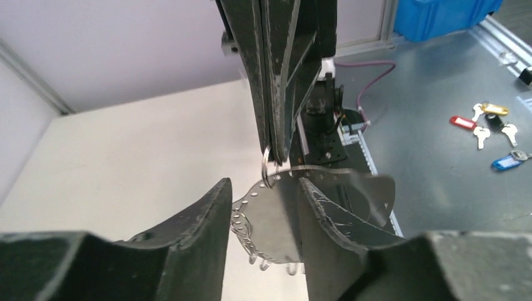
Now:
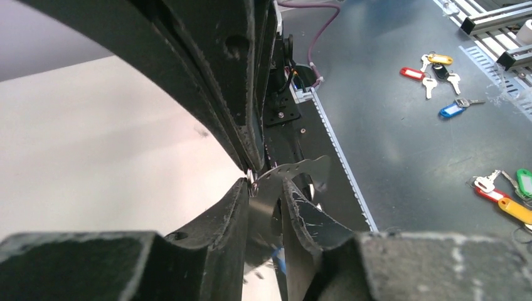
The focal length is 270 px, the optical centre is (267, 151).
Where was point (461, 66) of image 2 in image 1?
[518, 118]
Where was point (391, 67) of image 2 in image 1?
[440, 115]
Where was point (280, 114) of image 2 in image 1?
[327, 154]
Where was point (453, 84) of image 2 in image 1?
[508, 135]
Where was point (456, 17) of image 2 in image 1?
[514, 67]
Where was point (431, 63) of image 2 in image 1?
[485, 113]
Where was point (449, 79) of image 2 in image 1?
[504, 130]
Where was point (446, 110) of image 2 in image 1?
[500, 162]
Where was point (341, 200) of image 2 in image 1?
hidden
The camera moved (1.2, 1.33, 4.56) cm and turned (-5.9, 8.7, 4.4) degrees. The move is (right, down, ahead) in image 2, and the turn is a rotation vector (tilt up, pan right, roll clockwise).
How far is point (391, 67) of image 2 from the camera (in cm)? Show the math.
In image 1: (440, 115)
Lens distortion: small
Without the rotation = (440, 115) rotated by (5.9, -8.7, -4.4) degrees = (386, 79)
Shift in y = 79 - 67 = 12 px
Pixels from centre = 79 - 151 = -72 px
Depth = (focal length × move down - pixels from centre × move ahead) / shift = (270 × 1.33 - (-72) × 4.56) / 12 = (359.1 - (-328.32)) / 12 = 687.42 / 12 = 57.3 cm
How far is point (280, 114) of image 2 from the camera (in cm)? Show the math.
In image 1: (327, 154)
Lens distortion: small
Without the rotation = (327, 154) rotated by (5.9, -8.7, -4.4) degrees = (284, 123)
Shift in y = 123 - 114 = 9 px, too small to triangulate
Depth ≈ 51.9 cm
